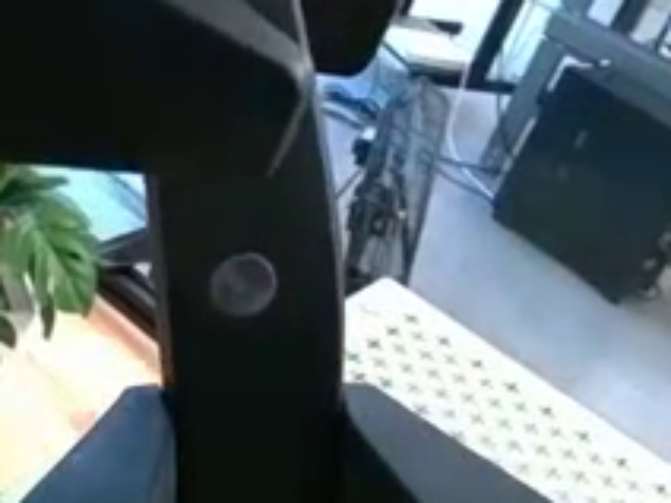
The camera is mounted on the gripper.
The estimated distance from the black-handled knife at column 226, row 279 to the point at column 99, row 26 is 0.03 meters.
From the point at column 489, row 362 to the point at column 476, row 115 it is 3.15 meters.
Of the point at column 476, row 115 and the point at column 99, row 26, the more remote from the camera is the point at column 476, row 115.
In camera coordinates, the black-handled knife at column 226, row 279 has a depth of 0.10 meters.
